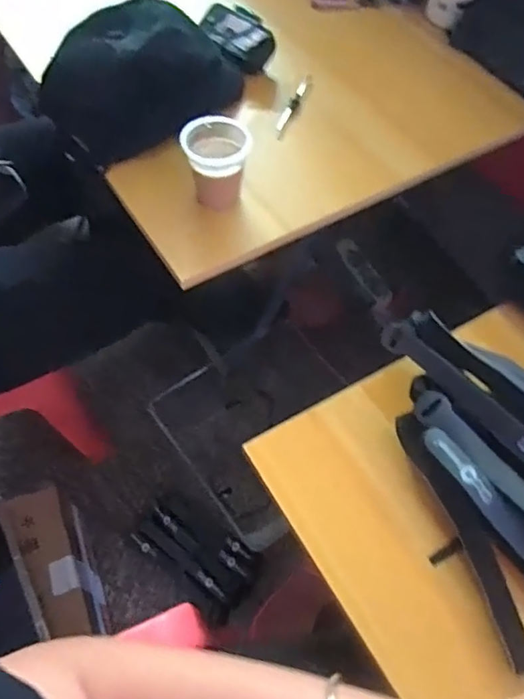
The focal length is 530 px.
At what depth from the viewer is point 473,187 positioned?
3.912 ft

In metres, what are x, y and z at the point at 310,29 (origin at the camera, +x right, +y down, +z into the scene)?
(0.074, -0.495, 0.856)

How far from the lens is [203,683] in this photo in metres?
0.279

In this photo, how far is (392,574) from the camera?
407 millimetres

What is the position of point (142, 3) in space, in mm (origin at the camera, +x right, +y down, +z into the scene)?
(-134, -385, 615)

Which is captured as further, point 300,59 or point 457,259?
point 457,259

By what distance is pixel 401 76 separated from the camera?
0.854m

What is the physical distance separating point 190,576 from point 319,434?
51.3cm

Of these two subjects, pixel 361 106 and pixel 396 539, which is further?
pixel 361 106

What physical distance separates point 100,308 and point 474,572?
21.36 inches

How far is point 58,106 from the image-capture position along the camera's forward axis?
0.590 m

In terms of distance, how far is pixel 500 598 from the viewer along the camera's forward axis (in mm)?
390

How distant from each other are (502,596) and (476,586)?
0.060 ft

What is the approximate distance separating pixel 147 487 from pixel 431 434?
25.90 inches

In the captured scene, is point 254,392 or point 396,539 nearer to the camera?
point 396,539

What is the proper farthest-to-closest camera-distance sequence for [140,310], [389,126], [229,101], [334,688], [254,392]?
[254,392] > [389,126] > [140,310] > [229,101] > [334,688]

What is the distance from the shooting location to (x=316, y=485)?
443mm

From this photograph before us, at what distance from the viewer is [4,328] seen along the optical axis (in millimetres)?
655

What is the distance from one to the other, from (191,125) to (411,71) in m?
0.485

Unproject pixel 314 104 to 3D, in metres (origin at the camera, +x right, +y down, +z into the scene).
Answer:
(0.077, -0.359, 0.808)

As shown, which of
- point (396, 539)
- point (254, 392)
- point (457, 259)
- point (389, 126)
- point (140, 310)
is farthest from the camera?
point (457, 259)

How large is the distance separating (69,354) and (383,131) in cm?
56.5

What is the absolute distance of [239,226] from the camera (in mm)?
564
